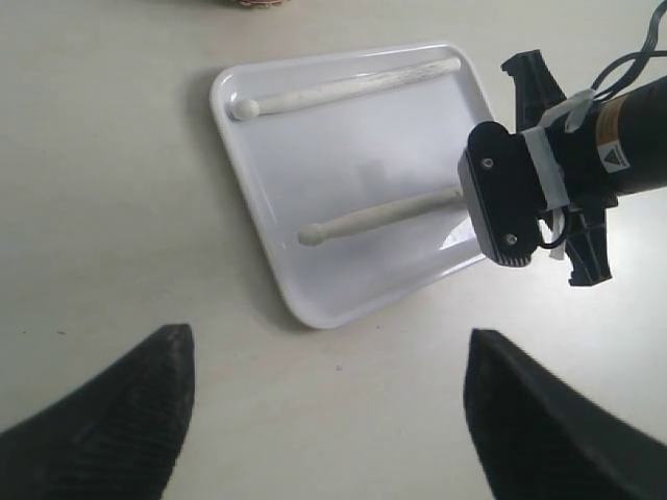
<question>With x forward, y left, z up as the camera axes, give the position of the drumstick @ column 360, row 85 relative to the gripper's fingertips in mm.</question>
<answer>(295, -21, 146)</answer>
